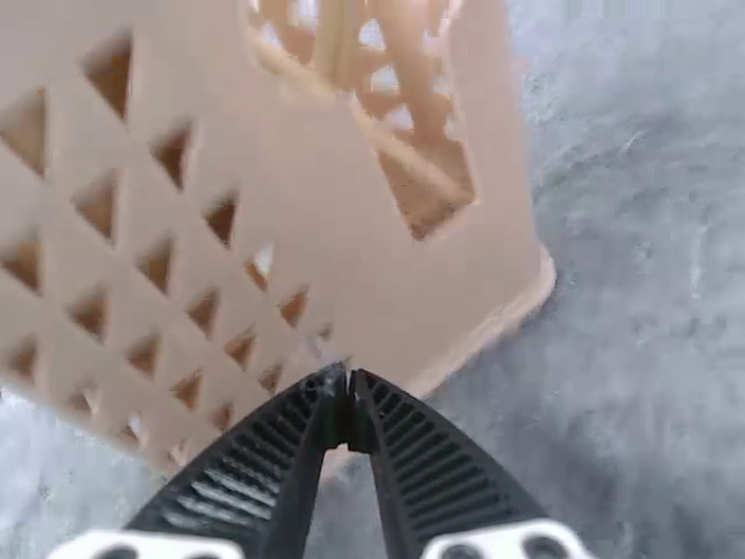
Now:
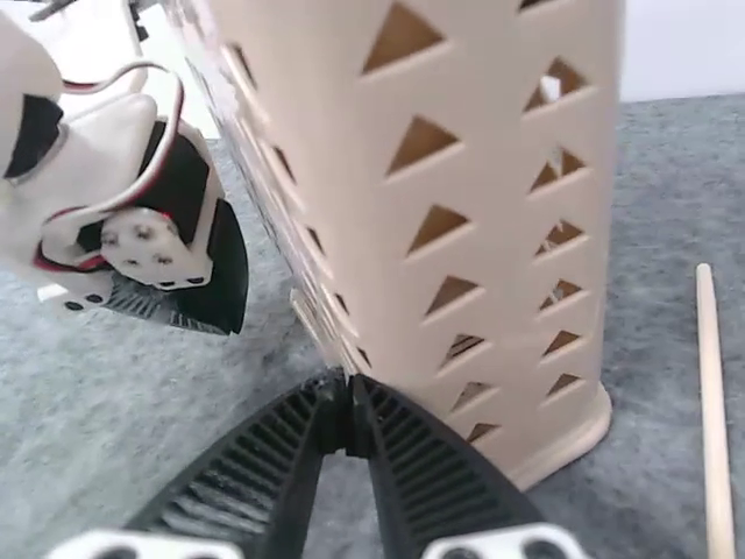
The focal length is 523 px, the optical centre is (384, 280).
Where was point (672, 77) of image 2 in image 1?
out of view
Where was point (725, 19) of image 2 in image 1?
out of view
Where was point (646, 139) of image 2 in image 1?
out of view
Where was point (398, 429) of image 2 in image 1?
on the gripper
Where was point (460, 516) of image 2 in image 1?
on the gripper
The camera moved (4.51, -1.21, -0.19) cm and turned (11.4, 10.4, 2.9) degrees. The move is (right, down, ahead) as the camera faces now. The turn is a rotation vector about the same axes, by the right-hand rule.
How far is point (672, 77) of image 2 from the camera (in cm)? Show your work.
Match in image 1: out of view, so can't triangulate
Estimated depth ≈ 29.2 cm
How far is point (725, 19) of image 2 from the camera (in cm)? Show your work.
Match in image 1: out of view, so can't triangulate
Estimated depth ≈ 26.9 cm
